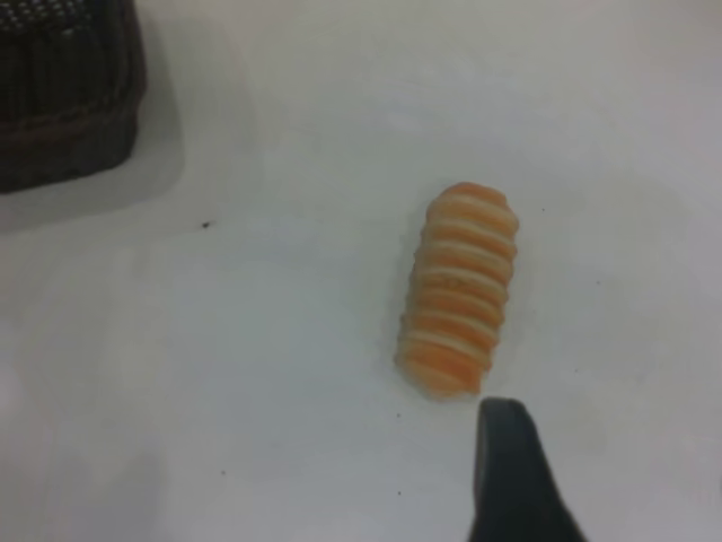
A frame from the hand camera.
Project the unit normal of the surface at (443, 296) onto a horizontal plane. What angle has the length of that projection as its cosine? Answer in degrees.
79

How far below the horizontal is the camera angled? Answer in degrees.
64

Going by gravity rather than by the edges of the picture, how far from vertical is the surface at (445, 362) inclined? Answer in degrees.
75

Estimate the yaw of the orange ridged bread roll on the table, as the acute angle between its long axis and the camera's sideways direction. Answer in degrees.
77

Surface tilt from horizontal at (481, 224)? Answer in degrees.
11

